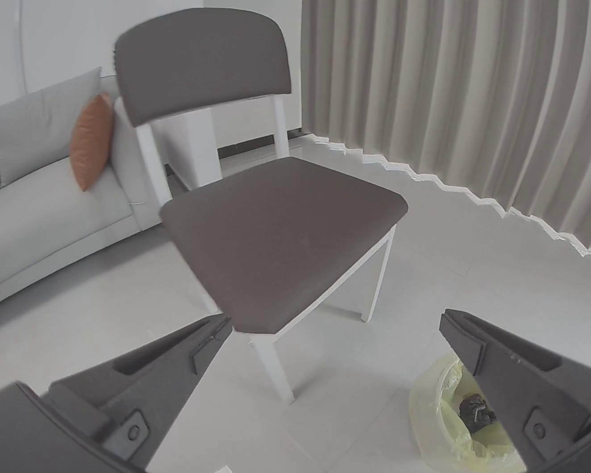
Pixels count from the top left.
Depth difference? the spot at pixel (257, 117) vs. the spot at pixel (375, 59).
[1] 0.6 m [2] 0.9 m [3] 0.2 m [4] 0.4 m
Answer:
1
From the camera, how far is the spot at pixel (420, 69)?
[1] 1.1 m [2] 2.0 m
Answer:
1
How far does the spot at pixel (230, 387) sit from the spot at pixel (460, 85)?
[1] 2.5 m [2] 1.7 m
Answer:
2
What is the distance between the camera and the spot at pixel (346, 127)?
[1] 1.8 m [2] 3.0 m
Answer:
1
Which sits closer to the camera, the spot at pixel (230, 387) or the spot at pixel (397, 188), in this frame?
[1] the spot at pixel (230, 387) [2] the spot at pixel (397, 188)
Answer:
1
